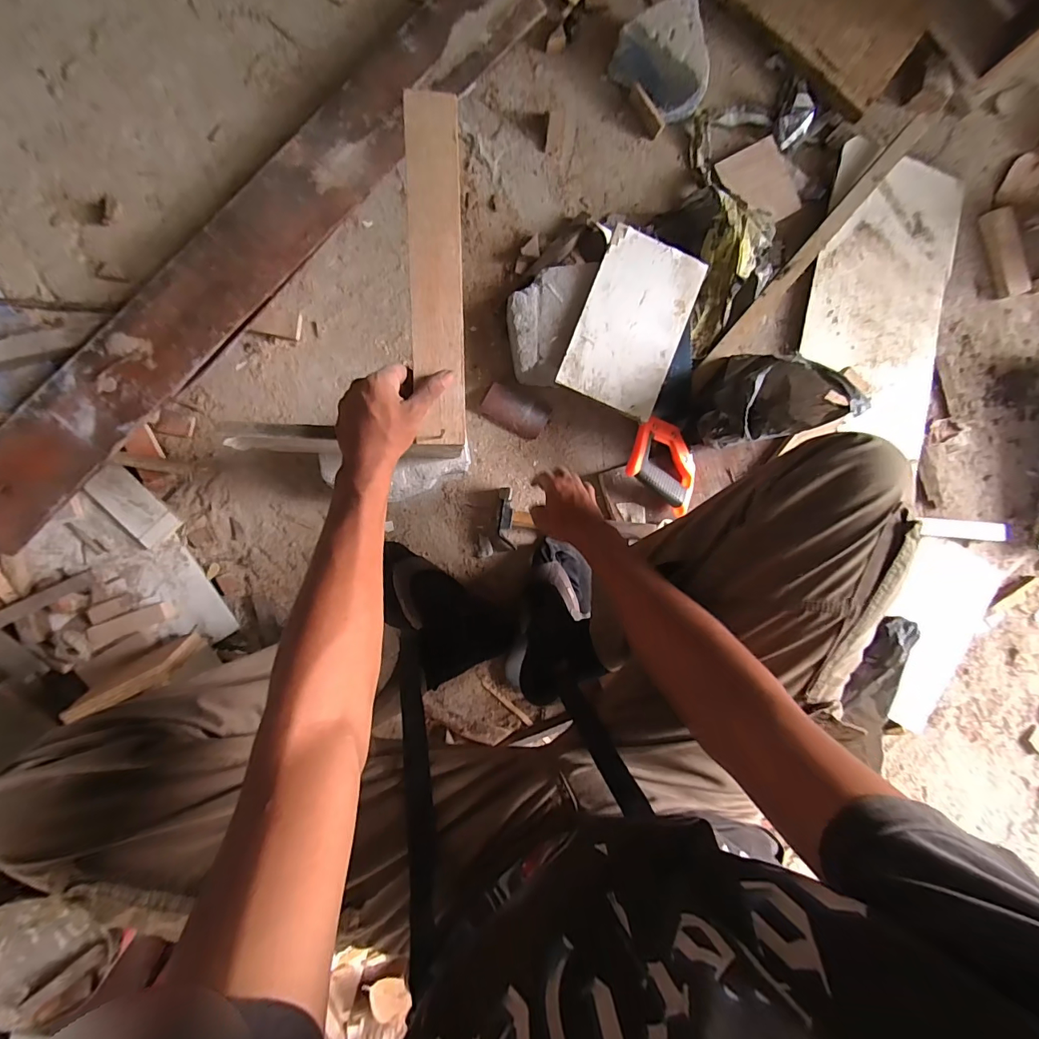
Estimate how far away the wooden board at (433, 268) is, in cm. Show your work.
Opposite edges: (431, 91), (442, 446)
Physical size ≈ 36.2 cm
Size in pixels = √((442 − 431)² + (446 − 91)²) = 355 px
Focal length ≈ 450 px
Depth = focal length × physical size ÷ size in pixels = 450 × 36.2 ÷ 355 = 45.9 cm
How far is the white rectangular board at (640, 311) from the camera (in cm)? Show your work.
Opposite edges: (664, 243), (599, 403)
Physical size ≈ 24.9 cm
Size in pixels = √((664 − 599)² + (403 − 243)²) = 173 px
Depth = focal length × physical size ÷ size in pixels = 450 × 24.9 ÷ 173 = 64.8 cm
